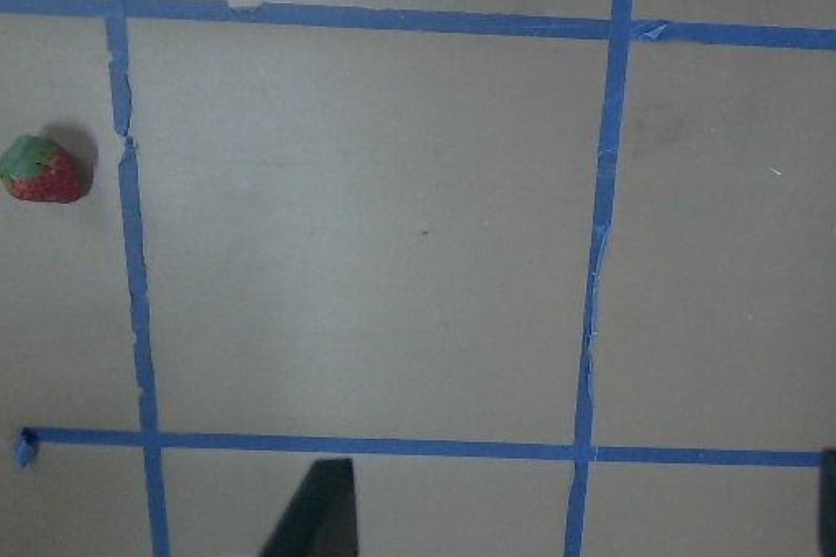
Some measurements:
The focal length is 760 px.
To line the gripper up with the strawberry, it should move 243 mm left and 49 mm up.
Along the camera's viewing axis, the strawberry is 356 mm out.
